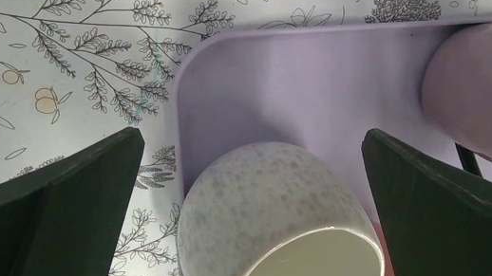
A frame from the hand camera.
How far forward, along the gripper's axis, is the mauve cup @ 491,93 from the tips of the jaws? (in centimetres) Number only. Answer: 4.6
What's the horizontal offset of the mauve cup @ 491,93 from the tool tip in this view? (in centimetres) Answer: right by 13.1
